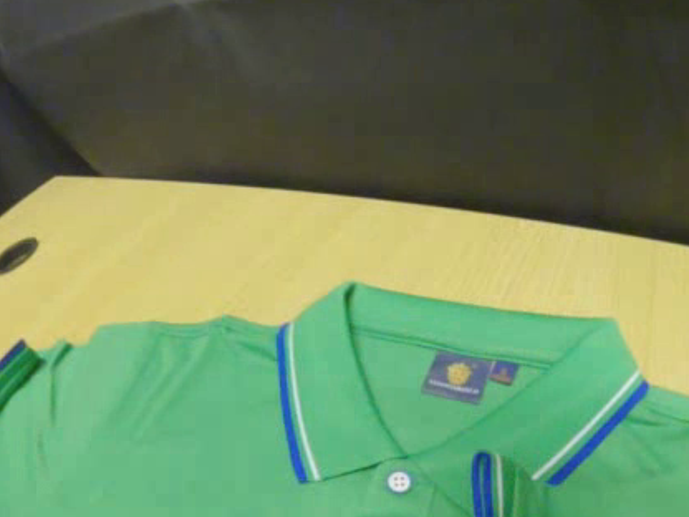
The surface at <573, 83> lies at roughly 28 centimetres from the camera.
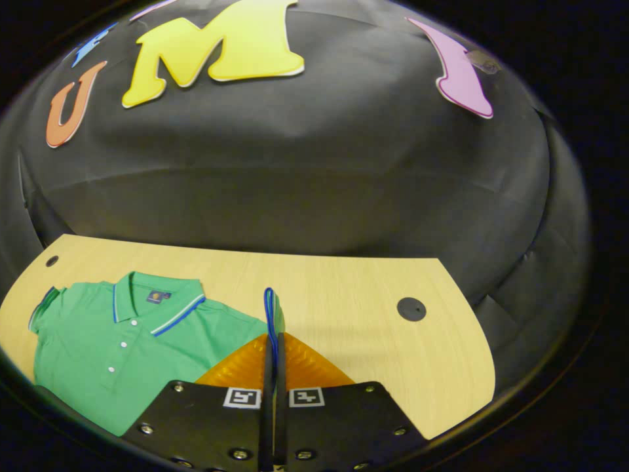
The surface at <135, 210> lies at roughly 33 centimetres from the camera.
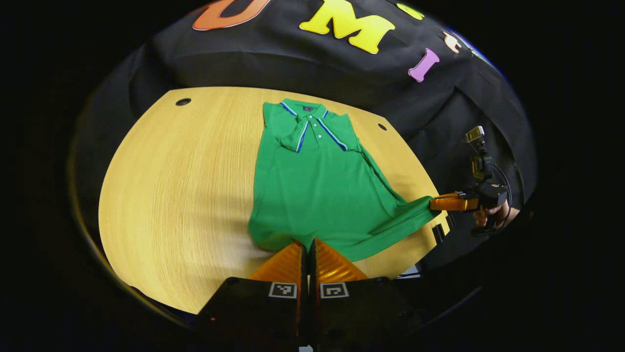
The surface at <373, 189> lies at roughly 34 centimetres from the camera.
